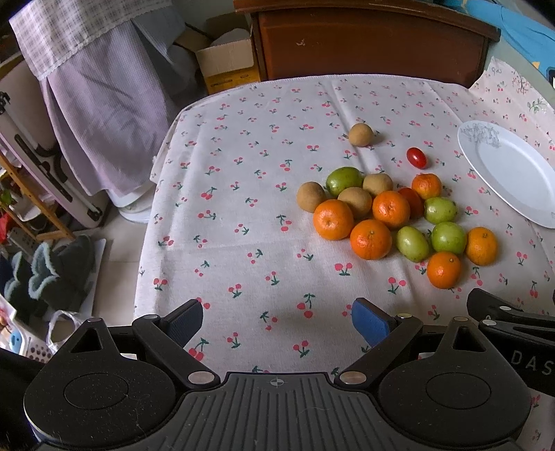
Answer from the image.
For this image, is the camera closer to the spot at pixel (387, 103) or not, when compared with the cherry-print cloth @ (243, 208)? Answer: no
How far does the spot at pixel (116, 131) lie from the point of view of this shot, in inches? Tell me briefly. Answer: The camera is 17.7in from the spot at pixel (116, 131).
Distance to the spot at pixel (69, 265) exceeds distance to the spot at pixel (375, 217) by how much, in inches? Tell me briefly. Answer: Roughly 12.3in.
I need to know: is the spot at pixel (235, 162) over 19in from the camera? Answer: no
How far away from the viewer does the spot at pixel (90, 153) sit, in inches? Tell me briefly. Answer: Close to 17.2in.
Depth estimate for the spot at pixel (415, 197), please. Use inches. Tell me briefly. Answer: 8.1in or so.
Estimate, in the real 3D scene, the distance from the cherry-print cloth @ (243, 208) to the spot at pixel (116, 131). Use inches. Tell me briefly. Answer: My estimate is 17.1in.
